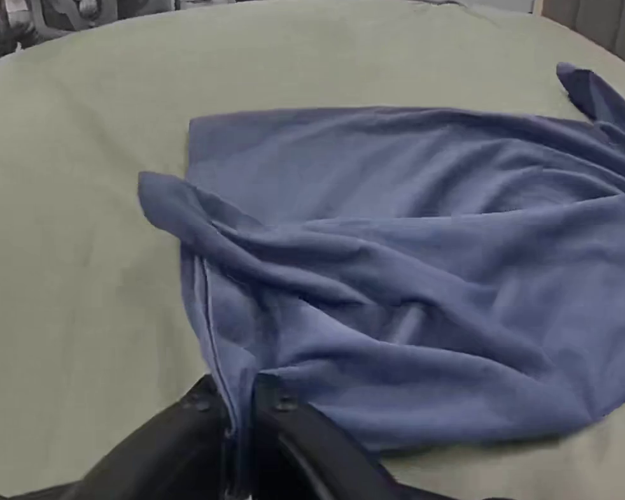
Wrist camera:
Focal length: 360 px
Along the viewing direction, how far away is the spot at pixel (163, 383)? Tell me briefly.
I'd estimate 15.0 cm.

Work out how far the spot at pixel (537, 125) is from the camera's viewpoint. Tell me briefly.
It's 29.4 cm away.

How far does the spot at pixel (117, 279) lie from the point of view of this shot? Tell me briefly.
That's 18.6 cm.

